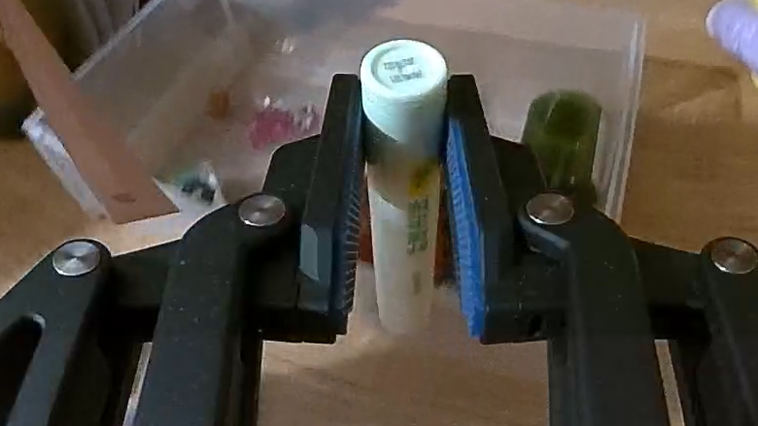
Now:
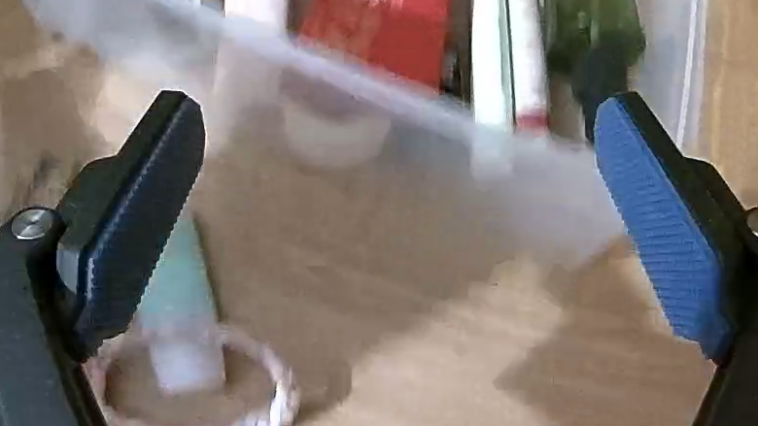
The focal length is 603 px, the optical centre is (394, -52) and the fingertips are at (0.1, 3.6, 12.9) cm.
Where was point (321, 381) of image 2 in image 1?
out of view
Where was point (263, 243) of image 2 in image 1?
[284, 378]
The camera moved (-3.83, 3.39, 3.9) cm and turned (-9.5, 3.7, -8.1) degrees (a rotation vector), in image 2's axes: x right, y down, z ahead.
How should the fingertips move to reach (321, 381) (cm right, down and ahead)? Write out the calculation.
Match in image 1: out of view, so can't triangulate
Estimated depth ≈ 15.2 cm
Right of the camera ≈ -2.3 cm
Down from the camera ≈ 13.6 cm
From the fingertips = (right, down, depth) − fingertips = (-2.3, 13.6, 15.2) − (0.1, 3.6, 12.9) = (-2.4, 10.0, 2.3) cm
If I closed now, would that point be between the fingertips? no
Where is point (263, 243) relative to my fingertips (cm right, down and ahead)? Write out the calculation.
Match in image 1: (284, 378)
Lens distortion: too large to triangulate
Estimated depth ≈ 19.0 cm
Right of the camera ≈ -4.6 cm
Down from the camera ≈ 10.3 cm
From the fingertips = (right, down, depth) − fingertips = (-4.6, 10.3, 19.0) − (0.1, 3.6, 12.9) = (-4.7, 6.7, 6.1) cm
If I closed now, would that point be between the fingertips? no
